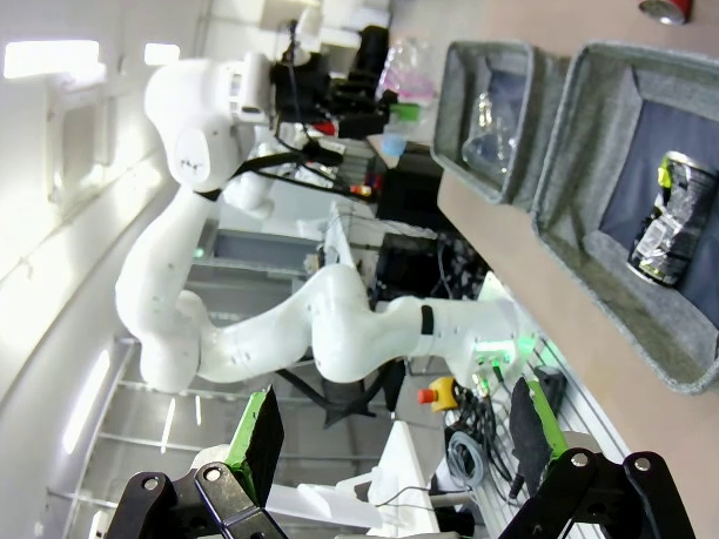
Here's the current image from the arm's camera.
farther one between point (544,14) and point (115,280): point (115,280)
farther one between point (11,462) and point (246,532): point (11,462)
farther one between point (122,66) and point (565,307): point (122,66)
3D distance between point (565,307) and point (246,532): 48.0 centimeters
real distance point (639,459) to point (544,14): 66.4 centimeters
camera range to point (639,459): 8.3 centimeters
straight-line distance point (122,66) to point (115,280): 162.6 centimeters
